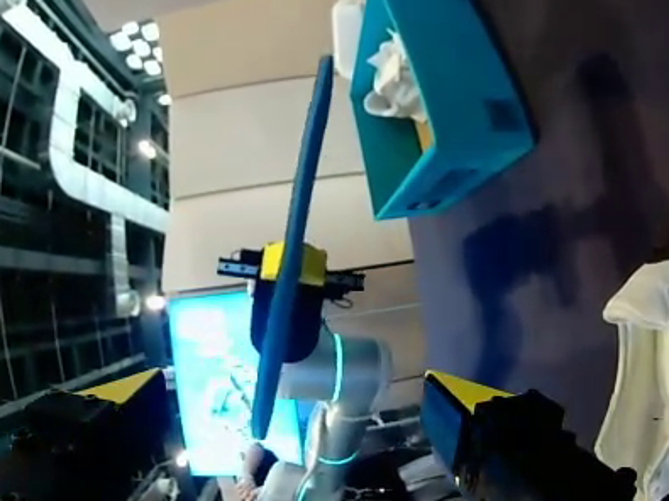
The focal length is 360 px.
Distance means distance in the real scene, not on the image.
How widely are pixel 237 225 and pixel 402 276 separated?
1027 mm

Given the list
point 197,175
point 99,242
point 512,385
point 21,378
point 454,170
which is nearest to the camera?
point 454,170

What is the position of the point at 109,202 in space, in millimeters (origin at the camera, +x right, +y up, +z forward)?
(-3783, 822, 5131)

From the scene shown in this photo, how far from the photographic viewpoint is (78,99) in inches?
167.20

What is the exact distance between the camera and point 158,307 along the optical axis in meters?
6.074

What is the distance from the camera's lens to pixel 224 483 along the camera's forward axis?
207.4cm

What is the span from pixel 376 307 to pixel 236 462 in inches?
47.17

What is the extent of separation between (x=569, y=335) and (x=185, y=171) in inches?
93.30

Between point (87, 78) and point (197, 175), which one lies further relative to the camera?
point (87, 78)

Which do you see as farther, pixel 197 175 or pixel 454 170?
pixel 197 175

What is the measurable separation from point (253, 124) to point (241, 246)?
890mm

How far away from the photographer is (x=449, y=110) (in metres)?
0.362

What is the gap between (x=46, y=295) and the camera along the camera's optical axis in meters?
3.856

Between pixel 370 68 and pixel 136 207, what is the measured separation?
241.60 inches

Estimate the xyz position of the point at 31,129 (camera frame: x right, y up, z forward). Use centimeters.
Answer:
(-433.6, 178.5, 355.6)

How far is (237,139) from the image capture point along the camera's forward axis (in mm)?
2288

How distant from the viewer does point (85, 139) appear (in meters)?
4.618

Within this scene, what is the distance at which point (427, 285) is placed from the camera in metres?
0.860

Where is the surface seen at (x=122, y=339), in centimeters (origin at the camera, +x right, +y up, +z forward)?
(-385.8, -167.2, 559.8)

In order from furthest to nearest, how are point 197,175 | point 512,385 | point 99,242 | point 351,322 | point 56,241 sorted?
point 99,242 > point 56,241 > point 197,175 > point 351,322 > point 512,385

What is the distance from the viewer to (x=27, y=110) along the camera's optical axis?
3.401 meters

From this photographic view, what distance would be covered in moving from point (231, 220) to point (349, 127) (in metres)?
1.011
